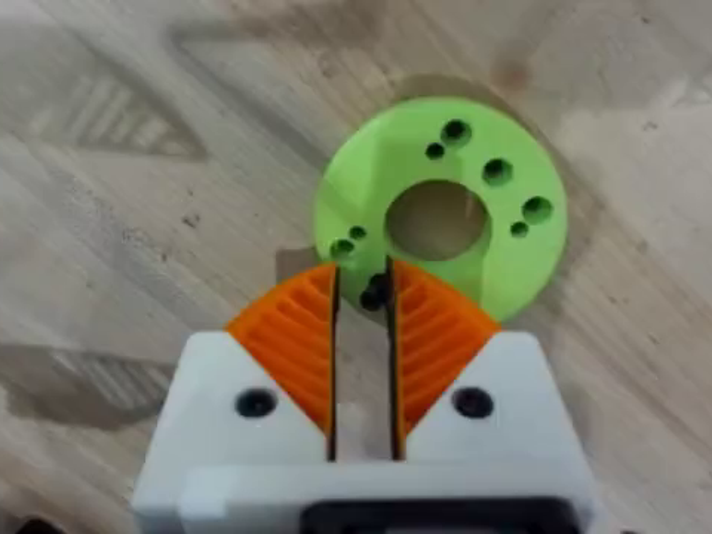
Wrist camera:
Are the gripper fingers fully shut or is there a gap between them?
The fingers are partly open, with a gap between them.
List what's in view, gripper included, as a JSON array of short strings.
["green ring-shaped disc with holes", "white gripper with orange ribbed fingers", "wooden surface"]
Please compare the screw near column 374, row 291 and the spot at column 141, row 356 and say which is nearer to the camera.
the screw near column 374, row 291
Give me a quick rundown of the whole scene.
A wrist view looks down on a pale wooden surface with a flat green ring on it. The ring has a big central hole and several smaller holes around it. A white gripper with orange ribbed fingers reaches in from the bottom, its tips over the ring's near edge, and shadows fall across the wood.
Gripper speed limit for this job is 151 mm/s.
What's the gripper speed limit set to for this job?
151 mm/s
